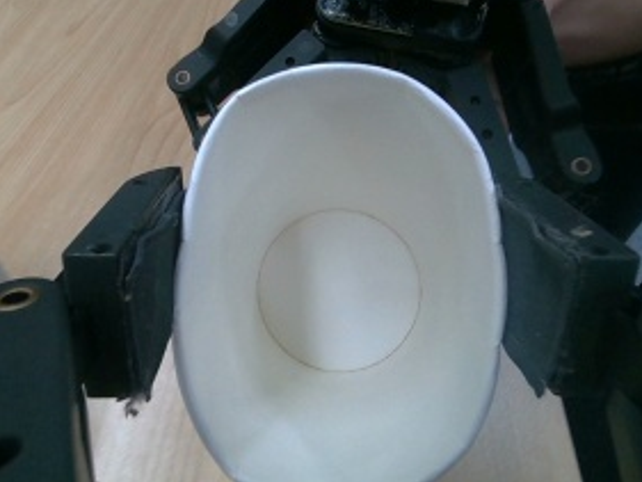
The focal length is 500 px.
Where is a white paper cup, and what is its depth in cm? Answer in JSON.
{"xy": [341, 275], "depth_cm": 10.8}
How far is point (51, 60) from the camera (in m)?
0.366
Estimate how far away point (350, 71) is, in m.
0.087
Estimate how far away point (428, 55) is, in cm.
14.2
